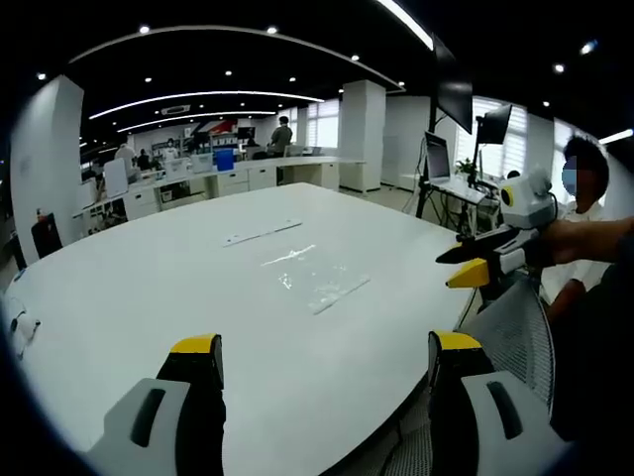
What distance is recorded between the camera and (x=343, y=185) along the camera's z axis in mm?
4360

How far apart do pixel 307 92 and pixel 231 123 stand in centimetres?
260.8

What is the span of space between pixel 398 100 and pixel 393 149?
4.164ft

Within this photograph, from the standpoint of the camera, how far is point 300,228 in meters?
0.714

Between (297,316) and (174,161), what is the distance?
7.148 ft

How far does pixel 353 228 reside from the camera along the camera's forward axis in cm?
73.2

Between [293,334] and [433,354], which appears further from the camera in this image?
[293,334]

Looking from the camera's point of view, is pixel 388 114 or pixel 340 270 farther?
pixel 388 114

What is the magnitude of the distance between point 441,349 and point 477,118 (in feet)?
6.579

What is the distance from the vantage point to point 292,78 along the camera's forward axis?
385.9 centimetres

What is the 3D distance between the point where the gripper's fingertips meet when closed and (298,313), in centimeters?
26.0

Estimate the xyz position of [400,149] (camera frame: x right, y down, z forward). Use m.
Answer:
(1.792, -2.082, 4.290)

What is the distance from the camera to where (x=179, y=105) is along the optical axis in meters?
3.298

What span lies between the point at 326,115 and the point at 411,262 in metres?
5.565

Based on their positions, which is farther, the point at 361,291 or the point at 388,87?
the point at 388,87

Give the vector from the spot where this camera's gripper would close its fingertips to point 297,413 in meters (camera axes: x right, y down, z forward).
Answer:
(-0.029, 0.169, 0.073)

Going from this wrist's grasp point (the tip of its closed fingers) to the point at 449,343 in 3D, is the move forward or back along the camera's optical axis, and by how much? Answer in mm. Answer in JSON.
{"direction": "back", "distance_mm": 44}

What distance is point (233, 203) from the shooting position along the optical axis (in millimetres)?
968

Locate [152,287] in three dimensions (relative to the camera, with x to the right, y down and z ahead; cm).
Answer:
(-41.4, 11.5, 37.4)

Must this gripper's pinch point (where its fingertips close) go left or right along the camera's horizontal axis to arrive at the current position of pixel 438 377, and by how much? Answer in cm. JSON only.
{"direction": "right", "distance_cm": 5.0}

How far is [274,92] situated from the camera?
429.2 cm

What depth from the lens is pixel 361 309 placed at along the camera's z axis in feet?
1.245

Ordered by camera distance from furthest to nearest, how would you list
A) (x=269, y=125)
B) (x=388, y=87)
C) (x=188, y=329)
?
(x=269, y=125) → (x=388, y=87) → (x=188, y=329)

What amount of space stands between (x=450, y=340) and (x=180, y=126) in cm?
690.8

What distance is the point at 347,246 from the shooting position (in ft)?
2.001

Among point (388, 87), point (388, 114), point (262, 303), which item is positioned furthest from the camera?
point (388, 114)

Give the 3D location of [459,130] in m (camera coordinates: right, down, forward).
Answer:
(2.718, -2.178, 3.113)
